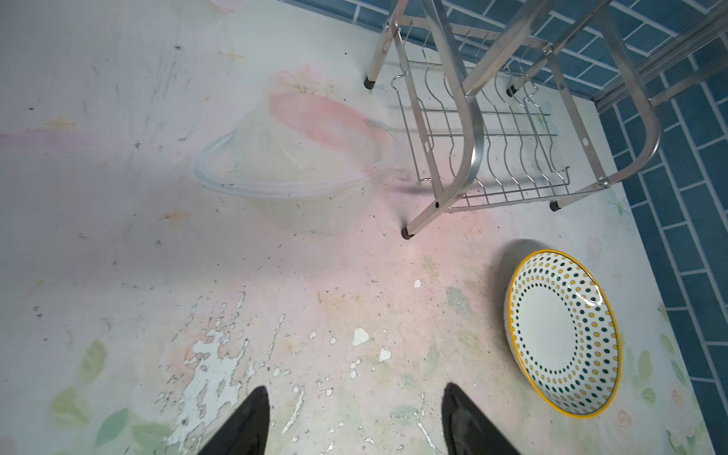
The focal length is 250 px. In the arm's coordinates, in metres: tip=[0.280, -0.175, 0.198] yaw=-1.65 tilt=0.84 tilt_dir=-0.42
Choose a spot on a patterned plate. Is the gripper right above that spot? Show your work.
Patterned plate: at (559, 321)
Spot straight below the gripper: (293, 351)
Offset right in the picture ≈ 0.384 m
Offset up in the picture ≈ 0.029 m
Picture right, in the arm's axes = (cos(yaw), sin(yaw)) = (cos(-1.65), sin(-1.65)) = (-0.079, -0.997)
Picture up, in the arm's axes = (-sin(yaw), cos(yaw)) = (0.997, -0.079)
Move = offset right × picture right + offset up × picture up = 0.384 × (-0.079, -0.997) + 0.029 × (0.997, -0.079) = (-0.001, -0.385) m
Goal = tip + move = (0.280, -0.175) + (-0.001, -0.385) = (0.279, -0.560) m
Distance to move = √((-0.001)² + (-0.385)²) = 0.385 m
Lined up (within 0.02 m)? 0.385 ≥ 0.02, so no
